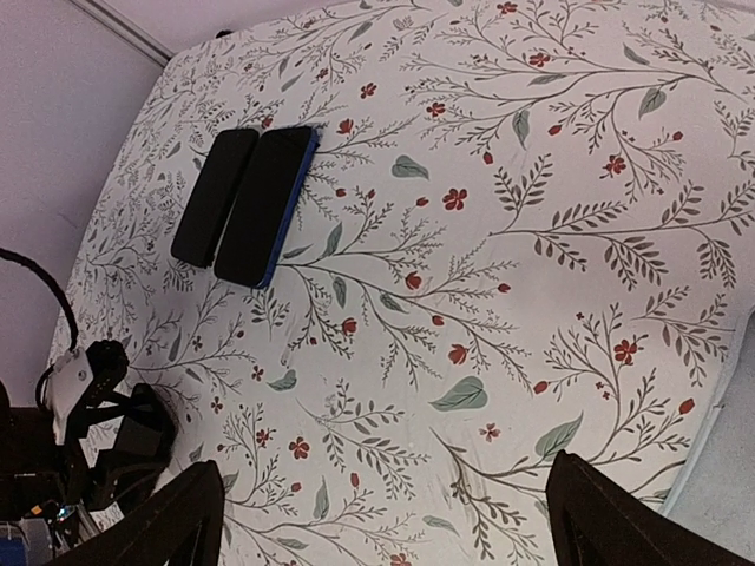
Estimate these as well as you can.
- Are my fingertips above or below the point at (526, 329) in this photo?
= below
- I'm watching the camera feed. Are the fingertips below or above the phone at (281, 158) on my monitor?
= below
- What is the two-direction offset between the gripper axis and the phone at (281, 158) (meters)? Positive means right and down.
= [-0.086, -0.042]
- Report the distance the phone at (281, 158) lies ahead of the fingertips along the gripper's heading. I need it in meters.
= 0.285
